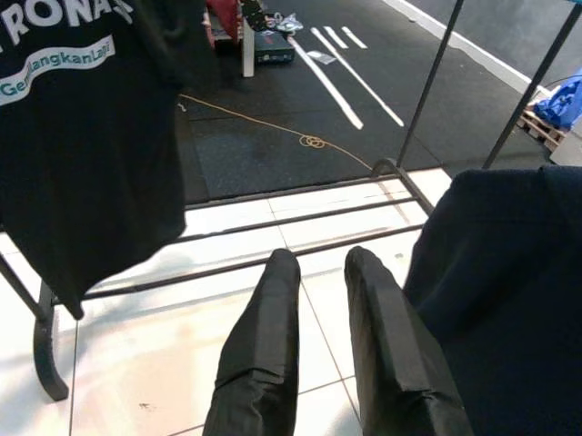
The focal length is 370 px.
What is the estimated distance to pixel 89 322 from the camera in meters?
0.830

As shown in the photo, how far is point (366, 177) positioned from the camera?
4.175 feet

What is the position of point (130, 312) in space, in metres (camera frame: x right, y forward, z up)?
(-0.386, 0.857, -0.226)

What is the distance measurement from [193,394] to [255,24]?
118.2cm

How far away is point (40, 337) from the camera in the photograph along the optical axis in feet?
2.180

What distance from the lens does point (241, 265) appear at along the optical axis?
0.866m

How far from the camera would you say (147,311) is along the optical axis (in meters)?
0.863

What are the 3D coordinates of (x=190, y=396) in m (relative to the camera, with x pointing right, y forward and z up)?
(-0.215, 0.749, -0.371)

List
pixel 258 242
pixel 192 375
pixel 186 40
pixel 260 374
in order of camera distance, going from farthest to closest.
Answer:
pixel 258 242
pixel 192 375
pixel 186 40
pixel 260 374

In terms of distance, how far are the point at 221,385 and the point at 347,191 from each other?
1.182 metres

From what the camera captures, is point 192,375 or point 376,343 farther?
point 192,375

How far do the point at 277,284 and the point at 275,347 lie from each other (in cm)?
1.6

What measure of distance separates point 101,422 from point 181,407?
0.147m

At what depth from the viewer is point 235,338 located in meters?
0.073

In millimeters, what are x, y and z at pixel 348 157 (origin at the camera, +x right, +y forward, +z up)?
(194, 1337, 211)

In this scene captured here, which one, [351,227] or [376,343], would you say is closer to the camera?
[376,343]

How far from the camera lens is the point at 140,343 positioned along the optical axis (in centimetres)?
80.9

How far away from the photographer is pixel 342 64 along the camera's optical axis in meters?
1.875

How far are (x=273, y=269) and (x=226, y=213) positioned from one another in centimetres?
102.8

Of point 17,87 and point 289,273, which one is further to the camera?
point 17,87

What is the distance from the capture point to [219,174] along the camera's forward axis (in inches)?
47.09

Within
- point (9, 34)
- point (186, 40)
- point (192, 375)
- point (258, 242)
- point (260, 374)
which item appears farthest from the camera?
point (258, 242)

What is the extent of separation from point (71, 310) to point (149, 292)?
0.742ft
